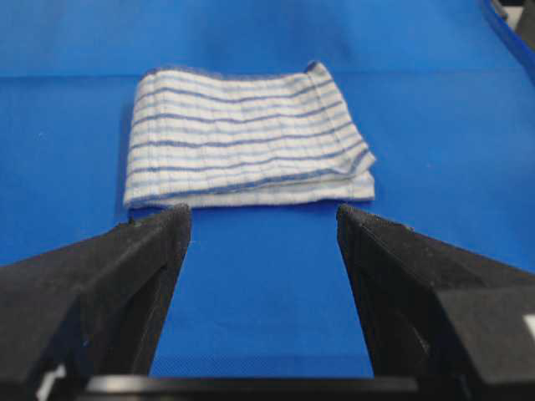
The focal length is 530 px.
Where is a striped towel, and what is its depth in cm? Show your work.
Pixel: (218, 141)
Edges: (130, 140), (356, 130)
Size in pixels = sqrt((356 - 130)**2 + (140 - 130)**2) = 226 px
Real size ~ 17.5 cm
Distance from the camera = focal length * real size / size in pixels = 530 * 17.5 / 226 = 41.0 cm
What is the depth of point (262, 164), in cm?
39.7
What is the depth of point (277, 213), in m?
0.38
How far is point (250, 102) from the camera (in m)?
0.45
